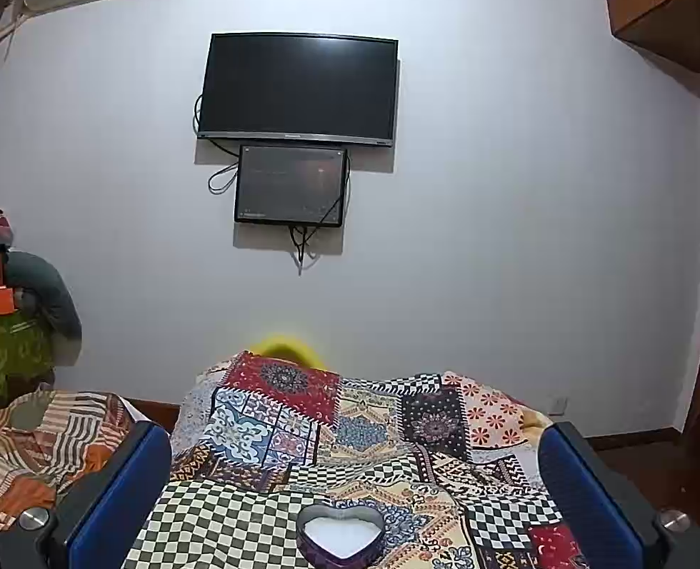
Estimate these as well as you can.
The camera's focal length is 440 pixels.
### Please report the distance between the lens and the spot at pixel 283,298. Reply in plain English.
The distance from the camera to the spot at pixel 283,298 is 1.69m.

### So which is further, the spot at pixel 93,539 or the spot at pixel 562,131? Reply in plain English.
Between the spot at pixel 93,539 and the spot at pixel 562,131, the greater distance from the camera belongs to the spot at pixel 562,131.

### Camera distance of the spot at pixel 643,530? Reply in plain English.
In this image, the depth of the spot at pixel 643,530 is roughly 0.06m.

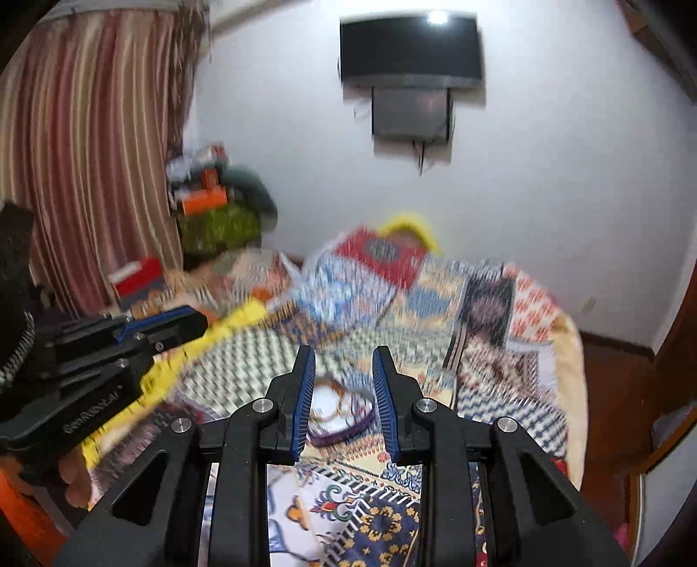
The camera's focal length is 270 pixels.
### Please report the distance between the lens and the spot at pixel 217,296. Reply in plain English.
The distance from the camera to the spot at pixel 217,296 is 1.03m.

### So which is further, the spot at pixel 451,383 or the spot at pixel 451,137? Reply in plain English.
Between the spot at pixel 451,383 and the spot at pixel 451,137, the greater distance from the camera belongs to the spot at pixel 451,137.

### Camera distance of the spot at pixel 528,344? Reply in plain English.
In this image, the depth of the spot at pixel 528,344 is roughly 0.53m.

